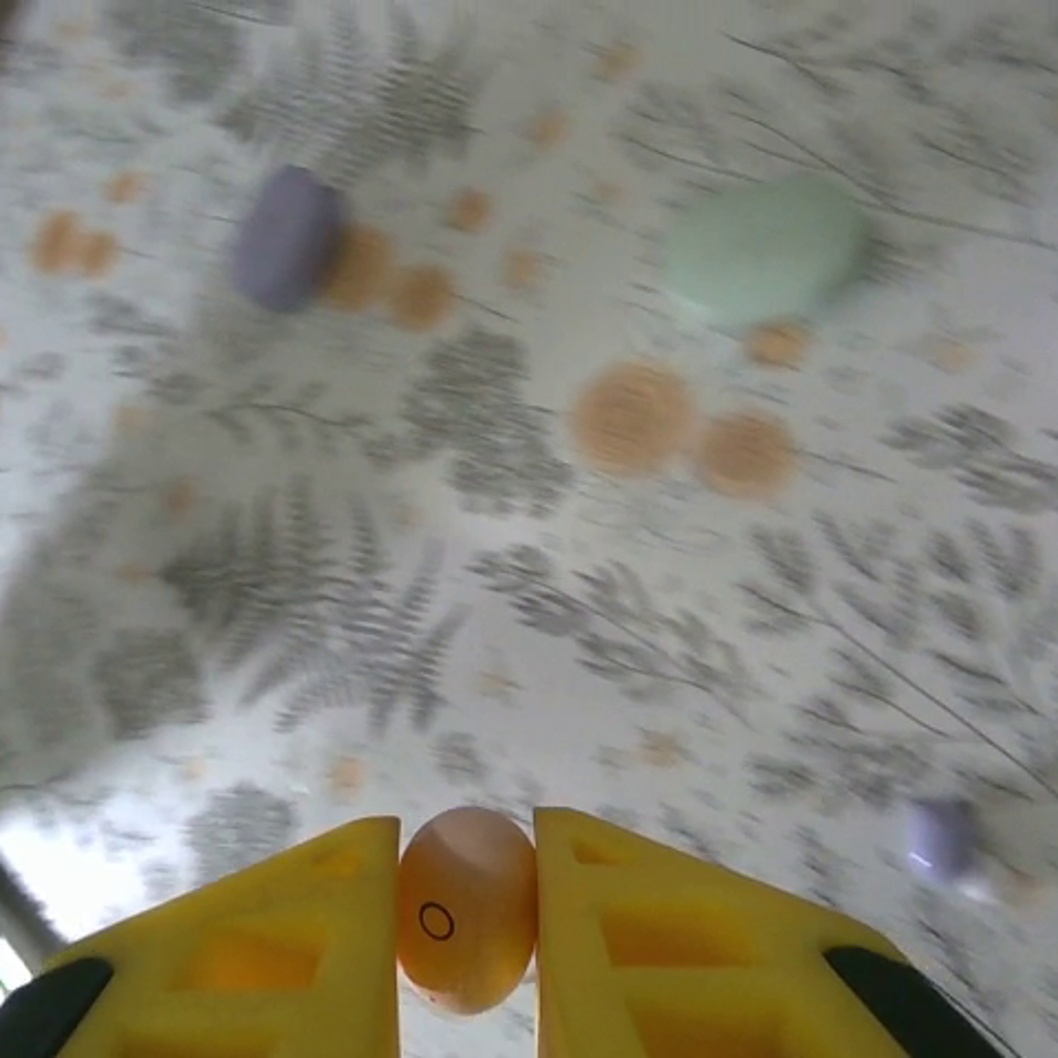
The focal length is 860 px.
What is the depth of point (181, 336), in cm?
41.6
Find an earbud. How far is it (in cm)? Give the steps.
Location: (466, 904)
Edge pixels: (467, 807), (467, 1012)
Size in pixels = 1012 − 807 = 205 px
True size ≈ 1.9 cm
Distance = focal length × true size / size in pixels = 860 × 1.9 / 205 = 8.0 cm
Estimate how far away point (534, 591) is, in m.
0.30
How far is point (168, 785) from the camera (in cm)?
36.7
